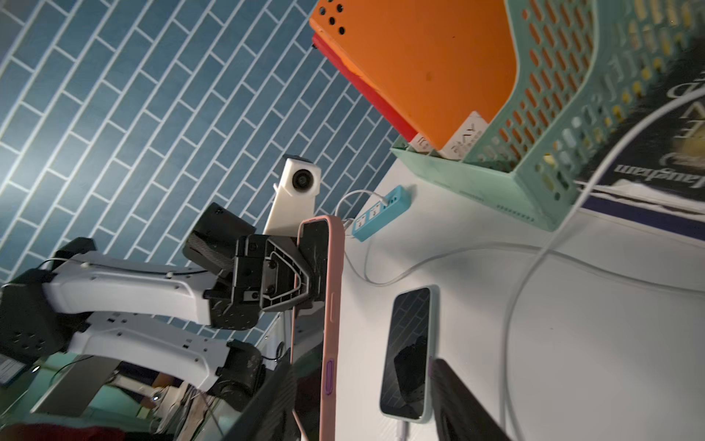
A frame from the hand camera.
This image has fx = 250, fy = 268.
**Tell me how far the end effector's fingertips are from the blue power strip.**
Approx. 442 millimeters

